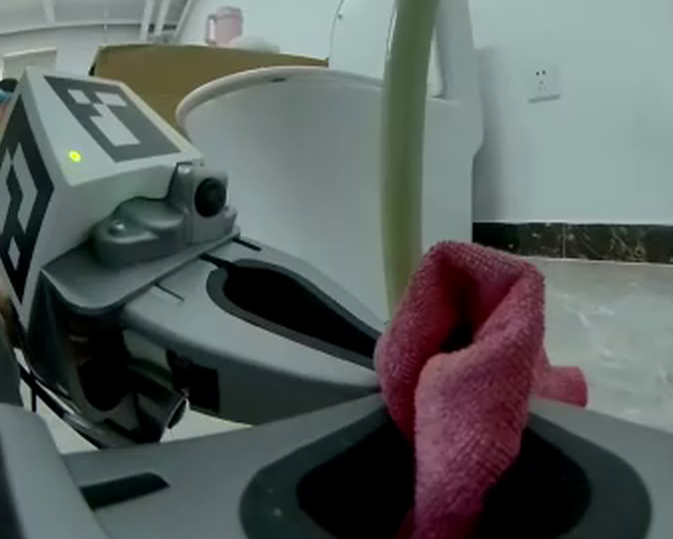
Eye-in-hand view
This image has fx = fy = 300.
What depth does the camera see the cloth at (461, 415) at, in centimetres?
About 6.0 centimetres.
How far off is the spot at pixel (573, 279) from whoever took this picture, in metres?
That's 0.496 metres.
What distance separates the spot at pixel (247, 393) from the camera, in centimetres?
Around 10.7 centimetres.
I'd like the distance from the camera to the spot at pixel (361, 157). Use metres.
The depth is 0.440 metres.
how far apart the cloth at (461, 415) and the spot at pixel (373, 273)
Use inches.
Best guess: 17.7 inches.
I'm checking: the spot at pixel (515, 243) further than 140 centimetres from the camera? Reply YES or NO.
NO
